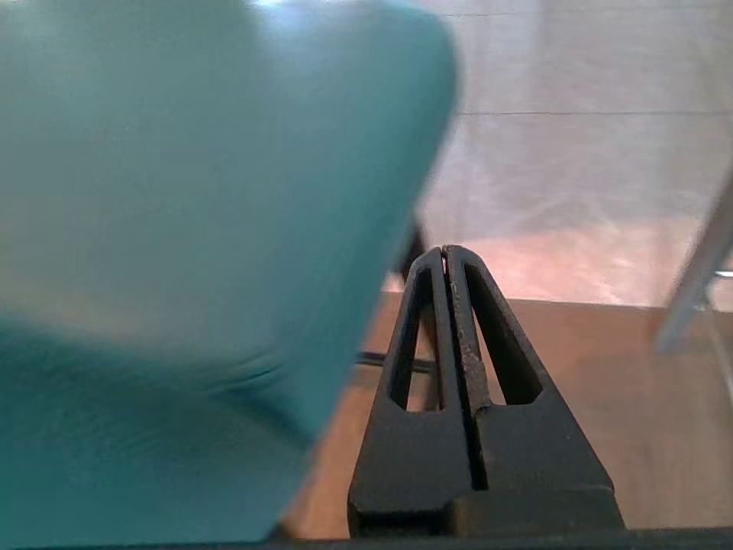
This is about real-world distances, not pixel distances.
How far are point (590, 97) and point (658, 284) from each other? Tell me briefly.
62.6cm or so.
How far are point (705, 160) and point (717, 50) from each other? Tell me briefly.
49.9cm or so.
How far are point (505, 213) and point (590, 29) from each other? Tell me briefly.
86.3cm or so.
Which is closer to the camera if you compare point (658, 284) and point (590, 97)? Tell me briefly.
Point (658, 284), I think.
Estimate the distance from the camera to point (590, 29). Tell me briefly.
That's 146.1cm.
